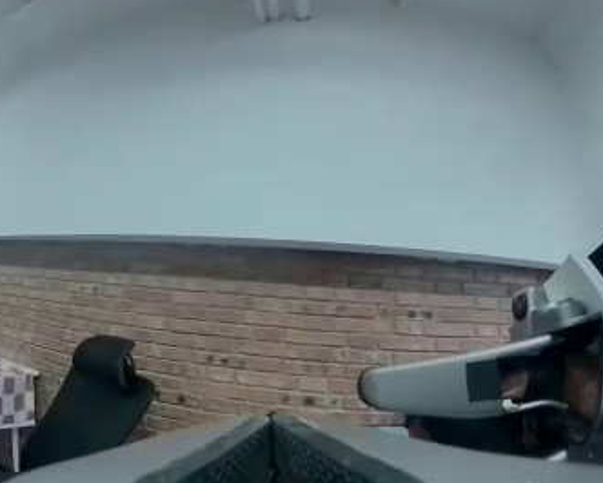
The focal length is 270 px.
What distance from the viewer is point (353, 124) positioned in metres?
1.160

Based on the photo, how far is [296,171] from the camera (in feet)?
3.547

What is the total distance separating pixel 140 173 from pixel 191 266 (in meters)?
0.476

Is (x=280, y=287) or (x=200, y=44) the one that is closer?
(x=280, y=287)

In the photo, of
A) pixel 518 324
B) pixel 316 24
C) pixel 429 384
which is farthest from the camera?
pixel 316 24

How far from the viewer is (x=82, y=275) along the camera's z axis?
1068 mm

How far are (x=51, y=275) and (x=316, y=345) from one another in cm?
135.8

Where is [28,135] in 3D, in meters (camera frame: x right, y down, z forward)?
(-1.653, -0.733, 1.194)

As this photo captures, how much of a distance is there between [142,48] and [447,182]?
182.9 centimetres

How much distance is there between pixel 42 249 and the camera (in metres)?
1.107

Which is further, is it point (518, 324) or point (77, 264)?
point (77, 264)

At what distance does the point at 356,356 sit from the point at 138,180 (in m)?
1.166

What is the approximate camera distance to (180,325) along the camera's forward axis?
1.009 m

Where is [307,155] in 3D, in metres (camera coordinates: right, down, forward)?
(0.029, -0.349, 1.106)

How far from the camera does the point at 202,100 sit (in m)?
1.202

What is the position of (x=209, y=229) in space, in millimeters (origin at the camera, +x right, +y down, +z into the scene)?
(-344, -49, 1001)

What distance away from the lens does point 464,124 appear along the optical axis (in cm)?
118.6

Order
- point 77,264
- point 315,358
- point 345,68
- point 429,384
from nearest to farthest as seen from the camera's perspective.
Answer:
point 429,384
point 315,358
point 77,264
point 345,68

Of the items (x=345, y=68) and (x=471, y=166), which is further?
(x=345, y=68)

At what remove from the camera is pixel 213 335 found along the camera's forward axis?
100.1cm

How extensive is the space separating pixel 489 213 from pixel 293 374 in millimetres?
1022

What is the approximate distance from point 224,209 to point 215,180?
0.457ft

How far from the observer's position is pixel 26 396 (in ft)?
2.526
